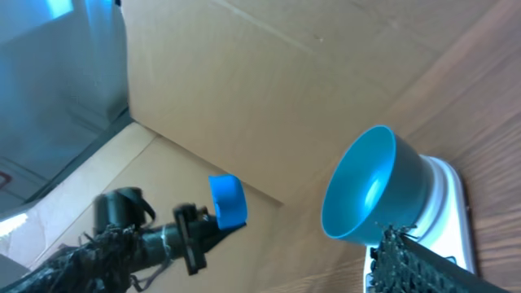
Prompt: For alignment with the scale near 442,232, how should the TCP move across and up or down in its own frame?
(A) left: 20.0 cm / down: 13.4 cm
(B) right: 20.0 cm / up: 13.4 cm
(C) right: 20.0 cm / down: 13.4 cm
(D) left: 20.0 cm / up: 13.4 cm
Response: (C) right: 20.0 cm / down: 13.4 cm

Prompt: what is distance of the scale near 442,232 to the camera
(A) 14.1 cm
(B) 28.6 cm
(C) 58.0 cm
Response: (B) 28.6 cm

